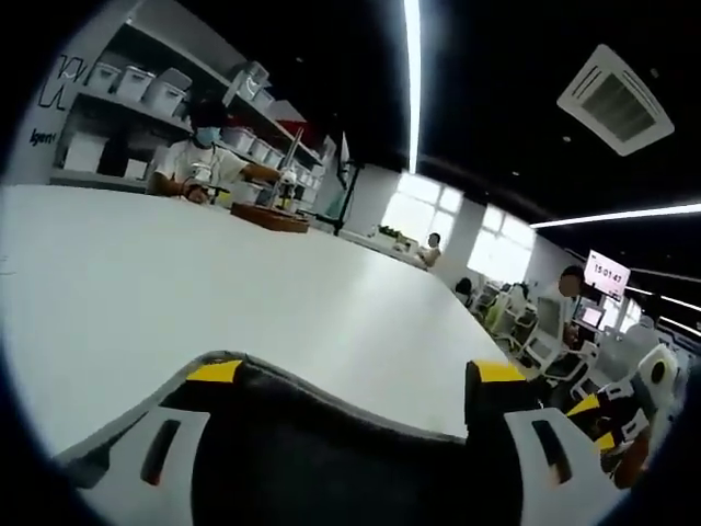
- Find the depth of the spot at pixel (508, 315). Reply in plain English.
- The distance between the lens and the spot at pixel (508, 315) is 3.235 m.
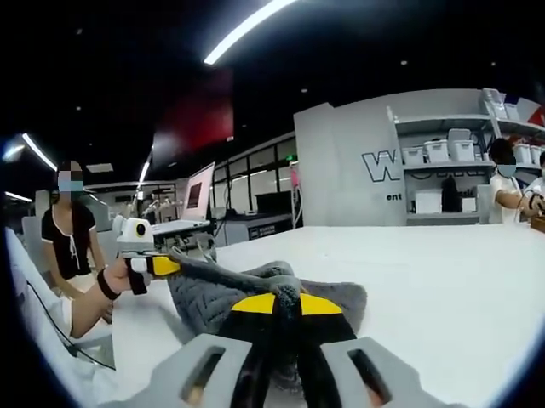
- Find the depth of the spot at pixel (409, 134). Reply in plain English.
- The distance between the lens and the spot at pixel (409, 134) is 1.902 m.
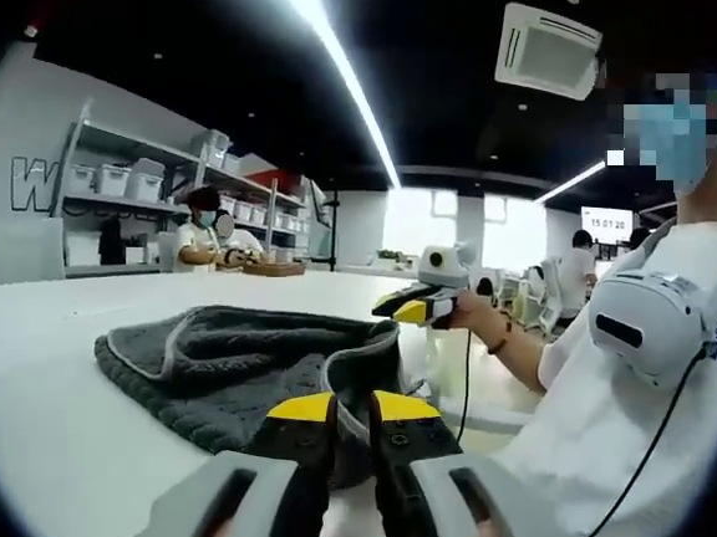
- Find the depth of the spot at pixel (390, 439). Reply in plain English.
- The distance between the lens and the spot at pixel (390, 439) is 0.073 m.
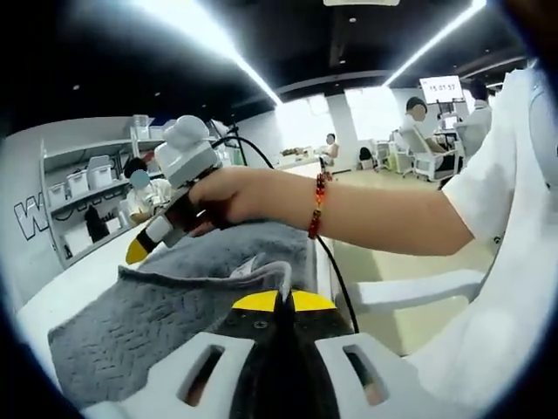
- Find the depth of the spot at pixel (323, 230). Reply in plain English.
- The distance between the lens and the spot at pixel (323, 230) is 0.185 m.
